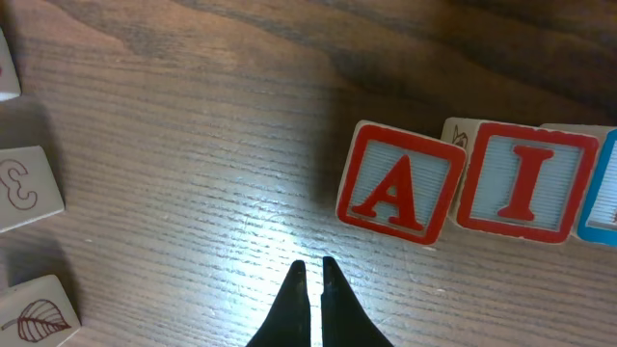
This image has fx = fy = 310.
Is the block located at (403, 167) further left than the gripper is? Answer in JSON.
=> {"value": false}
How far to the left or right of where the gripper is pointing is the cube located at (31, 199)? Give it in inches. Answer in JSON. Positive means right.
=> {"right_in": -4.3}
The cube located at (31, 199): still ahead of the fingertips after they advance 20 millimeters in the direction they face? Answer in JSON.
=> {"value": true}
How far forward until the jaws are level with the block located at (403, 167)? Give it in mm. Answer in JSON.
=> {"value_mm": 6}
